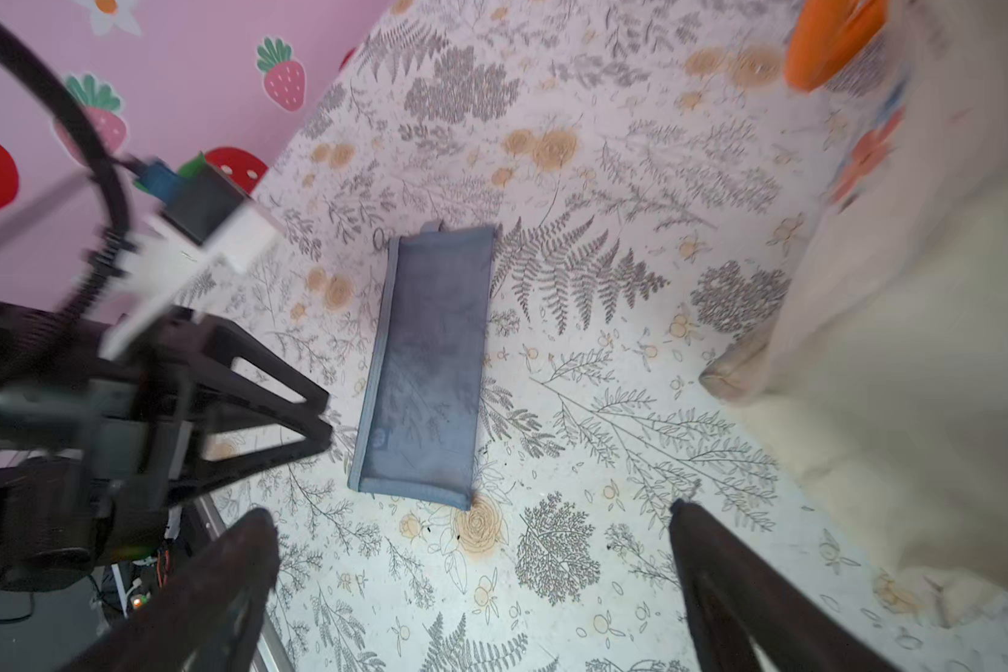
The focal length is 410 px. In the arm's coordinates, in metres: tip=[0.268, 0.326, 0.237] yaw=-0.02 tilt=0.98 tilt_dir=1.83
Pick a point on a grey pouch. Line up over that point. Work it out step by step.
Grey pouch: at (420, 412)
Going straight down, the gripper lands at: (594, 524)
Gap right in the image ≈ -0.139 m
Gap up in the image ≈ 0.079 m
Image right, in the arm's axes = (cos(yaw), sin(yaw)) = (cos(-0.02), sin(-0.02)) = (1.000, -0.020)
Image up, in the arm's axes = (-sin(yaw), cos(yaw)) = (0.020, 1.000)
Move = gap right · image right + gap up · image up = -0.139 · (1.000, -0.020) + 0.079 · (0.020, 1.000) = (-0.137, 0.082) m
New position = tip + move = (0.268, 0.326) + (-0.137, 0.082) = (0.131, 0.408) m
Length of the move = √((-0.137)² + 0.082²) = 0.160 m
Lined up before moving (within 0.02 m)? 0.160 ≥ 0.02, so no
